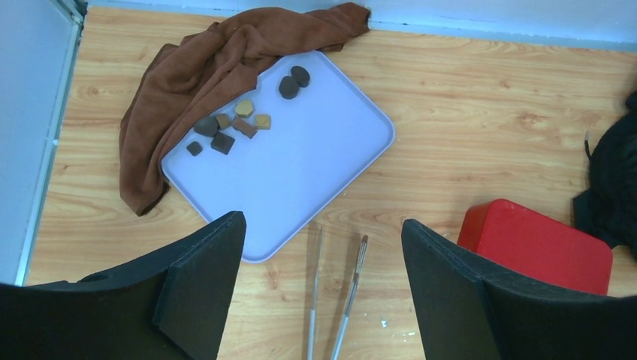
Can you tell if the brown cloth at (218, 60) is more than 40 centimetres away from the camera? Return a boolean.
true

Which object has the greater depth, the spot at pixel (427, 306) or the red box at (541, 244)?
the red box at (541, 244)

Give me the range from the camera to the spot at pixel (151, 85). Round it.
46 centimetres

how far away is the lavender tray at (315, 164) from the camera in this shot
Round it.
49 centimetres

